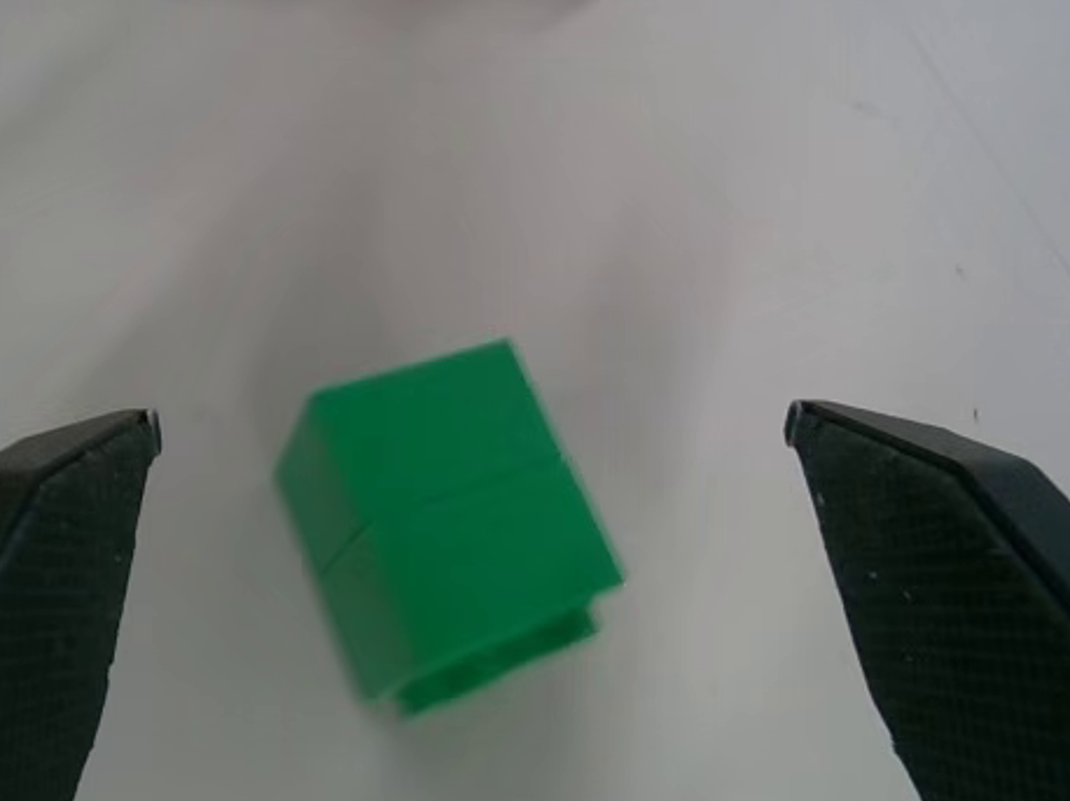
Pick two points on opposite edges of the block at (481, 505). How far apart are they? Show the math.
Physical size ~ 4.1 cm
Endpoints: (314, 573), (573, 469)
Apparent size = sqrt((573 - 314)**2 + (573 - 469)**2) = 279 px
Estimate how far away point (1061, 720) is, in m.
0.063
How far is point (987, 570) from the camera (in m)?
0.069
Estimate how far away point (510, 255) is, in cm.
18.1
